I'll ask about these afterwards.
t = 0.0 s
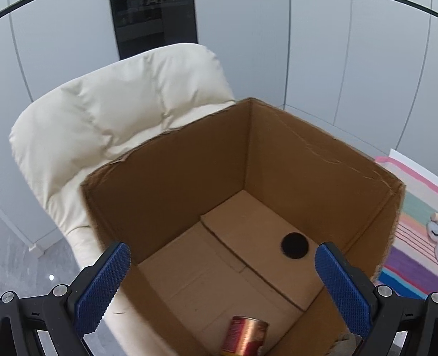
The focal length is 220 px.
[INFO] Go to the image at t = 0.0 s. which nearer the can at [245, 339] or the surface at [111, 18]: the can at [245, 339]
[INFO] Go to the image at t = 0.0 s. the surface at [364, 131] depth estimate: 115.2 cm
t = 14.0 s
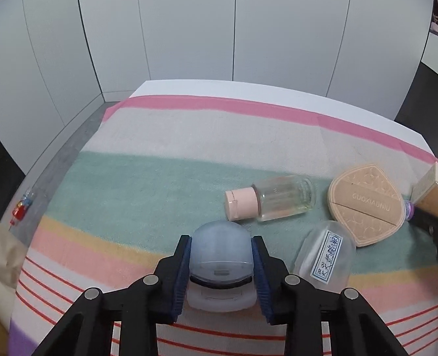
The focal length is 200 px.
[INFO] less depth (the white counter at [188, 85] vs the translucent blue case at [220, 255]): the translucent blue case
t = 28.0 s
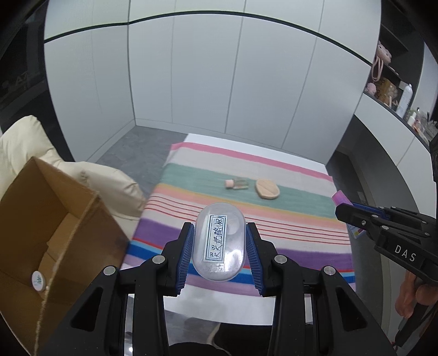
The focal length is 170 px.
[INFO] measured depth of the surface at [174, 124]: 135.3 cm
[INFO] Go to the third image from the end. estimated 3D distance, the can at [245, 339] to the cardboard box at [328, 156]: 27.5 cm
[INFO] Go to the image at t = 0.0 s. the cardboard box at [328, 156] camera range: 28.8 cm
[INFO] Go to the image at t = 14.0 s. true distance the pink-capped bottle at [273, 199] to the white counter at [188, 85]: 21.7 cm
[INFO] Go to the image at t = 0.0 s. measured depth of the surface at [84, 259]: 26.4 cm
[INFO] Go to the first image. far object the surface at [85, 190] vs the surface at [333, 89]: the surface at [333, 89]
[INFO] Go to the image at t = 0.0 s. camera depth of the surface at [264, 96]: 138.2 cm
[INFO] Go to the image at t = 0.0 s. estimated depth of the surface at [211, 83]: 47.9 cm
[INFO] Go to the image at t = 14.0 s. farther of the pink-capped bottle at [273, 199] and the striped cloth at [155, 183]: the striped cloth
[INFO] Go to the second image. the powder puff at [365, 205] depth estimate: 11.8 cm
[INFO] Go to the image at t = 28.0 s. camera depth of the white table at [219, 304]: 24.9 cm
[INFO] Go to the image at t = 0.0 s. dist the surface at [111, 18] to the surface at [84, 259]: 79.4 cm
